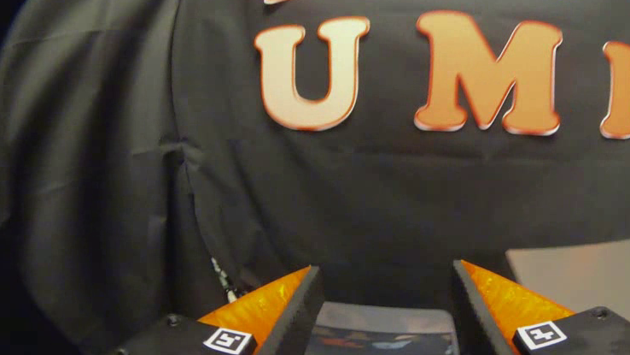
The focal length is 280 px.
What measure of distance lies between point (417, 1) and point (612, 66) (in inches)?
24.52

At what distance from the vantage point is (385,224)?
2.372ft

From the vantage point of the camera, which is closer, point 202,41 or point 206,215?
point 202,41

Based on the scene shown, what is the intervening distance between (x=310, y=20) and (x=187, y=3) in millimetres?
478

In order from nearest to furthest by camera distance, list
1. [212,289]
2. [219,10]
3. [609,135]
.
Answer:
[609,135], [219,10], [212,289]

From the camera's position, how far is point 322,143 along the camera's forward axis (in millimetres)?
722

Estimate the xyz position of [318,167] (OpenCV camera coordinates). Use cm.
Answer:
(1.0, -3.1, 74.5)

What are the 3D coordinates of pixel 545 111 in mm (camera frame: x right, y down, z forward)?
(565, -180, 487)

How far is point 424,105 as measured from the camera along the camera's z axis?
59.9cm

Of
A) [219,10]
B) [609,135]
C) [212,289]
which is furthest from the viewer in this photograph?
[212,289]

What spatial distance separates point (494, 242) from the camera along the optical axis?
2.057 ft

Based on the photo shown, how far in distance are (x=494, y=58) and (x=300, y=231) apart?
2.536 feet

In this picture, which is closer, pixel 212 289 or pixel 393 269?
pixel 393 269

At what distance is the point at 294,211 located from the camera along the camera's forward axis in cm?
81.7

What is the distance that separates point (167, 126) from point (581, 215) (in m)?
1.280

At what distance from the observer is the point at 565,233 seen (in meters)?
0.542

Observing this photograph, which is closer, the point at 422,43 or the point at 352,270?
the point at 422,43

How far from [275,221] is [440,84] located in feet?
2.152

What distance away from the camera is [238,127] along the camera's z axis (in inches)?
31.71

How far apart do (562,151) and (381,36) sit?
600 mm

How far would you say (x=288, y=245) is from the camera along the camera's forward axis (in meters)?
0.864

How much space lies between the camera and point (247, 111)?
30.67 inches

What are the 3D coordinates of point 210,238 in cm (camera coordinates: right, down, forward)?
(-37.3, 24.1, 88.4)
